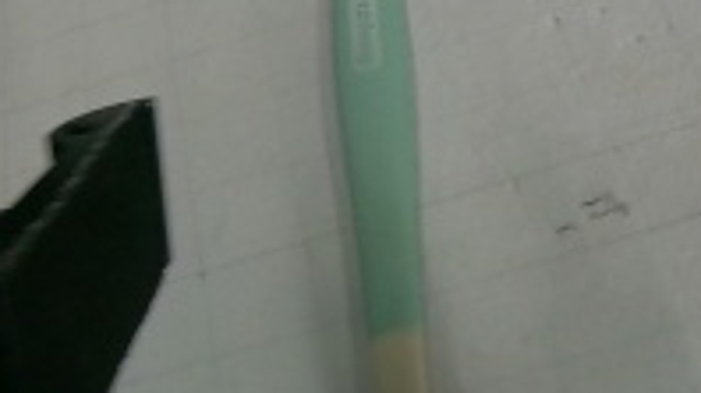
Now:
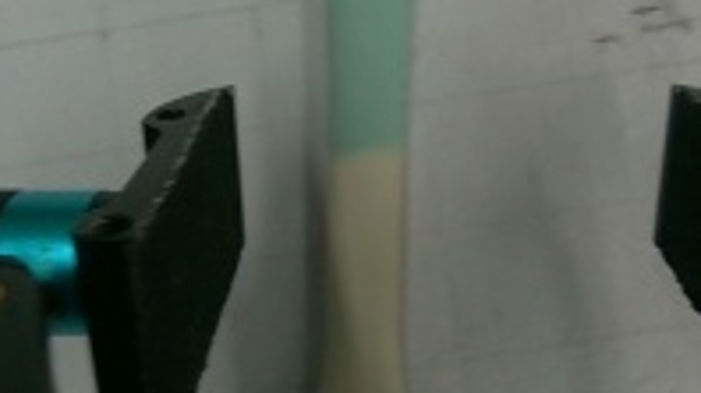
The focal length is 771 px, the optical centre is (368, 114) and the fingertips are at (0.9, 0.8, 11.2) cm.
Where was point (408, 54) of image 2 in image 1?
[420, 259]
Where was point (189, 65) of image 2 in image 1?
[262, 287]
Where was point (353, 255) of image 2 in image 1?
out of view
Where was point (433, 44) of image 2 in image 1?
[437, 250]
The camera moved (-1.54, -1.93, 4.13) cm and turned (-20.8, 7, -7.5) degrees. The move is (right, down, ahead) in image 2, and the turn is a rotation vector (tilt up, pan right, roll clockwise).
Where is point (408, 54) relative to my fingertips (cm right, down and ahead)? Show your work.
Match in image 1: (420, 259)
Lens distortion: small
Without the rotation = (420, 259) rotated by (20.8, -7, 7.5) degrees = (324, -24)
Shift in x = 324 - 408 = -84 px
Pixels from centre = 324 - 368 = -44 px
Depth = (focal length * move right - pixels from centre * move ahead) / shift = (771 * (-1.54) - (-44) * 4.13) / (-84) = (-1187.34 - (-181.72)) / (-84) = -1005.62 / (-84) = 12.0 cm
Right of the camera = (x - centre x) * depth / focal length = (408 - 368) * 12.0 / 771 = 0.6 cm
Down from the camera = (y - centre y) * depth / focal length = (54 - 114) * 12.0 / 771 = -0.9 cm
From the fingertips = (right, down, depth) - fingertips = (0.6, -0.9, 12.0) - (0.9, 0.8, 11.2) = (-0.3, -1.7, 0.8) cm
Between the fingers? maybe
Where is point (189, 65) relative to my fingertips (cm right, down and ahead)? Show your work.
Match in image 1: (262, 287)
Lens distortion: small
Without the rotation = (262, 287) rotated by (20.8, -7, 7.5) degrees = (161, -17)
Shift in y = -17 - 65 = -82 px
Pixels from centre = -17 - 114 = -131 px
Depth = (focal length * move down - pixels from centre * move ahead) / shift = (771 * (-1.93) - (-131) * 4.13) / (-82) = (-1488.03 - (-541.03)) / (-82) = -947 / (-82) = 11.5 cm
Right of the camera = (x - centre x) * depth / focal length = (189 - 368) * 11.5 / 771 = -2.7 cm
Down from the camera = (y - centre y) * depth / focal length = (65 - 114) * 11.5 / 771 = -0.7 cm
From the fingertips = (right, down, depth) - fingertips = (-2.7, -0.7, 11.5) - (0.9, 0.8, 11.2) = (-3.6, -1.5, 0.3) cm
Between the fingers? maybe
